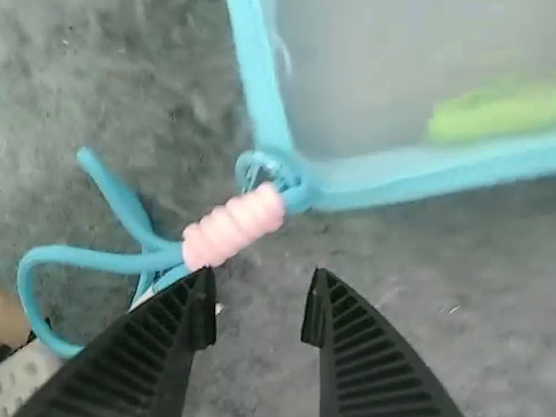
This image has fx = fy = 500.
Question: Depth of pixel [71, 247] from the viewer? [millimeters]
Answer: 200 mm

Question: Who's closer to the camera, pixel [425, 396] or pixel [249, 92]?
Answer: pixel [425, 396]

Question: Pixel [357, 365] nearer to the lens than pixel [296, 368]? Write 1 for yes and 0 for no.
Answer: 1

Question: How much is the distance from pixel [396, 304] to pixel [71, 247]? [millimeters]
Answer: 128 mm

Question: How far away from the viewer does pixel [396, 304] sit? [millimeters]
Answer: 189 mm

